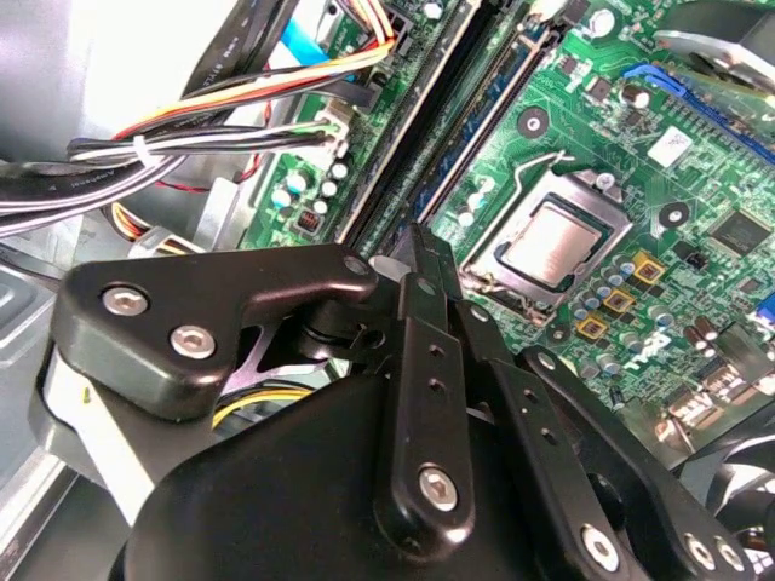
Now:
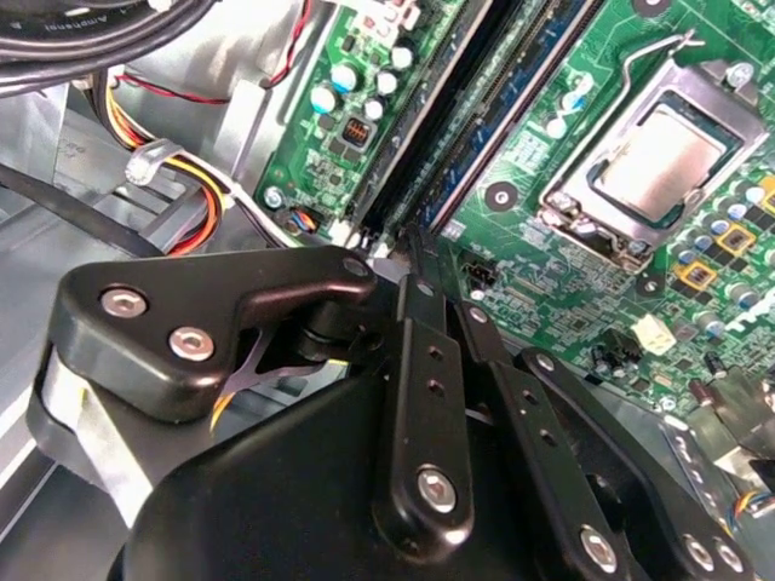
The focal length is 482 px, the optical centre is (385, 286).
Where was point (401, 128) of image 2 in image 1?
[343, 218]
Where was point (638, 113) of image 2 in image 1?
[529, 207]
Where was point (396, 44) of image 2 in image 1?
[335, 162]
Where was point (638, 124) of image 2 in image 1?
[531, 215]
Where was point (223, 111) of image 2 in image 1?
[204, 198]
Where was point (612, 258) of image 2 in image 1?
[523, 314]
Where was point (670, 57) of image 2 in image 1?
[549, 168]
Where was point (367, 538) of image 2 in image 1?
on the gripper
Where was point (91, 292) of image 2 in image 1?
on the gripper
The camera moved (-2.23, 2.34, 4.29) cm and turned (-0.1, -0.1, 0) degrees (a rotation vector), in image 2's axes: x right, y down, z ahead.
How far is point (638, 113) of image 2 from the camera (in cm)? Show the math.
Match in image 1: (529, 207)
Lens distortion: small
With the camera's turn undone = (529, 207) rotated by (0.1, 0.1, 0) degrees = (530, 206)
Shift in x = 530 - 638 = -108 px
Pixels from centre = 530 - 385 = 145 px
Depth = (focal length * move right - pixels from centre * move ahead) / shift = (482 * (-2.23) - 145 * 4.29) / (-108) = (-1074.86 - 622.05) / (-108) = -1696.91 / (-108) = 15.7 cm
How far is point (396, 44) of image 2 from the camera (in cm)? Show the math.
Match in image 1: (335, 162)
Lens distortion: small
With the camera's turn undone = (335, 162) rotated by (0.1, 0.1, 0) degrees = (336, 161)
Shift in y = 161 - 44 = 117 px
Pixels from centre = 161 - 286 = -125 px
Depth = (focal length * move down - pixels from centre * move ahead) / shift = (482 * 2.34 - (-125) * 4.29) / 117 = (1127.88 - (-536.25)) / 117 = 1664.13 / 117 = 14.2 cm
